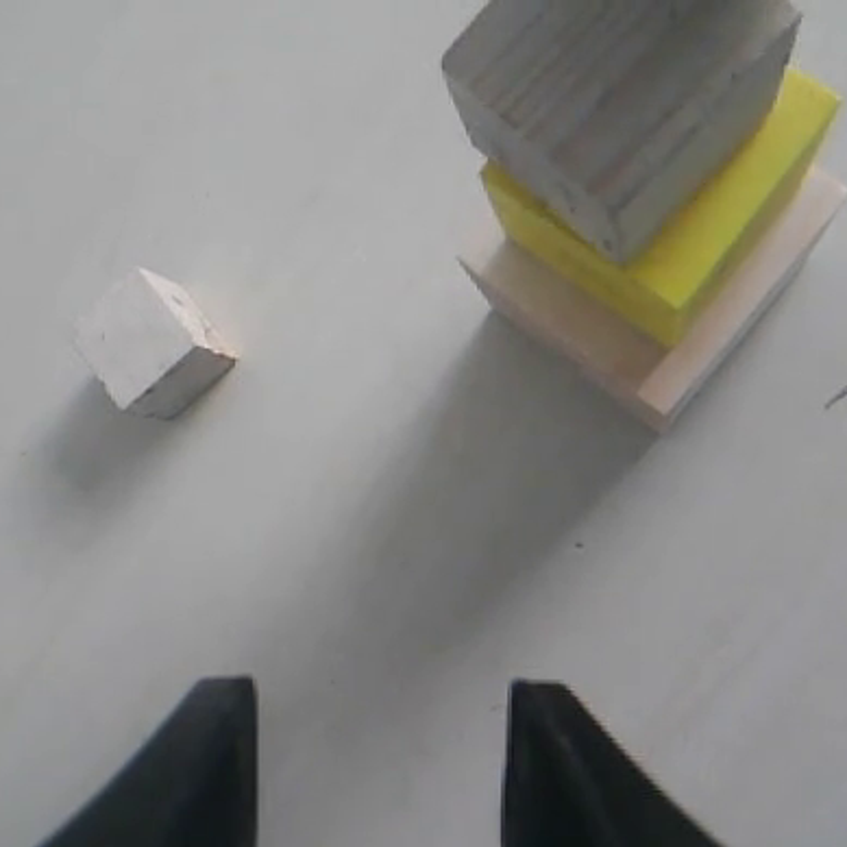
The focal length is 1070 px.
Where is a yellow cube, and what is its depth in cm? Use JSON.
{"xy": [660, 292], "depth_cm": 25.3}
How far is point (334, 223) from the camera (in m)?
0.421
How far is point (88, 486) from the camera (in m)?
0.444
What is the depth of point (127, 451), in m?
0.440
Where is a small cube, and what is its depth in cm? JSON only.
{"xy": [149, 342], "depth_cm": 39.5}
